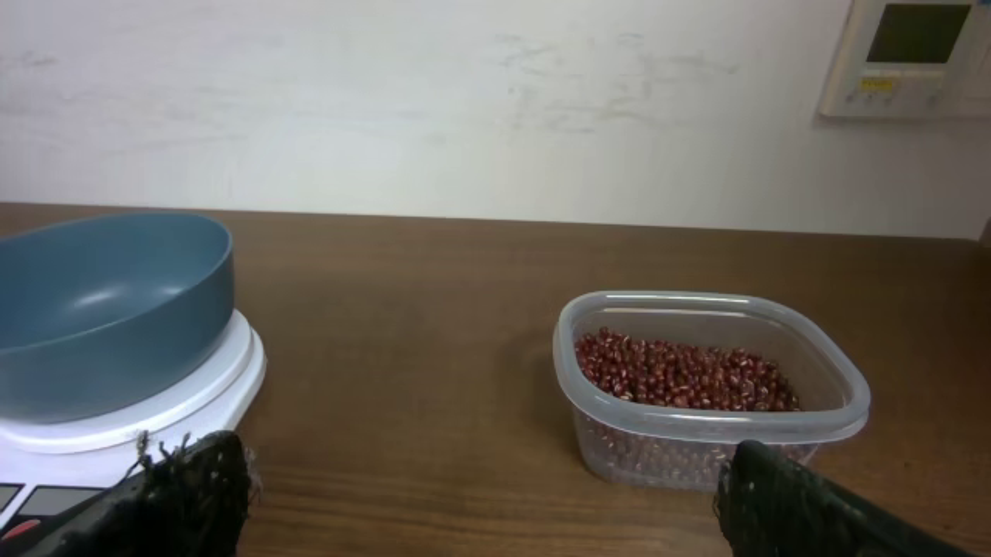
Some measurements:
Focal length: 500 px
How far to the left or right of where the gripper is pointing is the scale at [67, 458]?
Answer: 23.1 cm to the left.
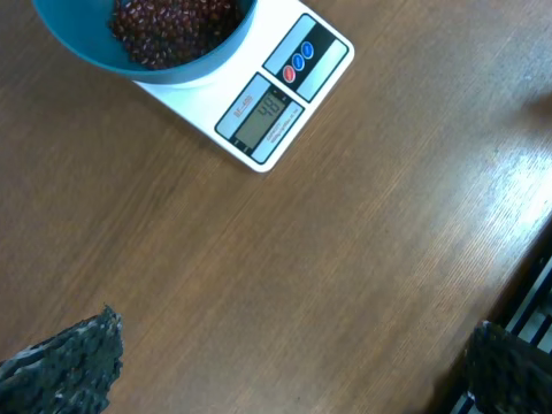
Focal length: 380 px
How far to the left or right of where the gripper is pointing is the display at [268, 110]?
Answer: 3.0 cm to the left.
